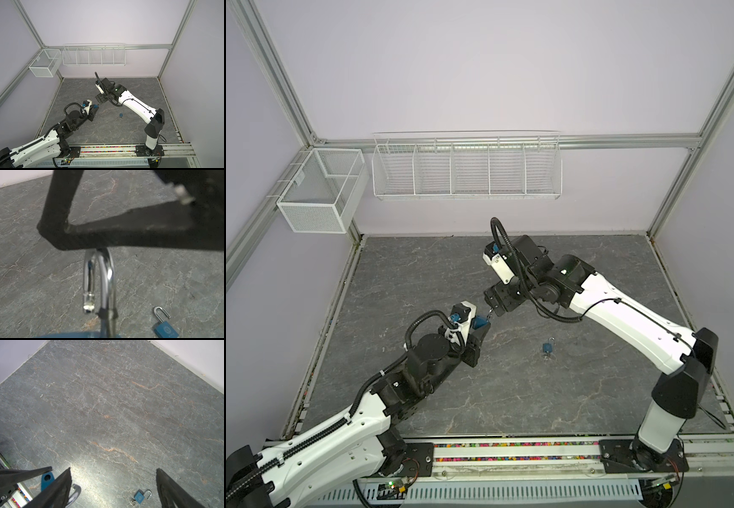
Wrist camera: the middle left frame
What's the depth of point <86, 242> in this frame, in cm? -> Its depth is about 9.4 cm.
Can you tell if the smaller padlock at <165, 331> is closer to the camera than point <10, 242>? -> yes
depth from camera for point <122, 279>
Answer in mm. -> Point <122, 279> sits about 414 mm away.
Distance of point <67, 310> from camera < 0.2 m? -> no
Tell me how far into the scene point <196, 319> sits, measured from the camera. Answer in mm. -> Roughly 390 mm from the viewpoint.
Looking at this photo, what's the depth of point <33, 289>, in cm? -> About 36.3 cm from the camera.
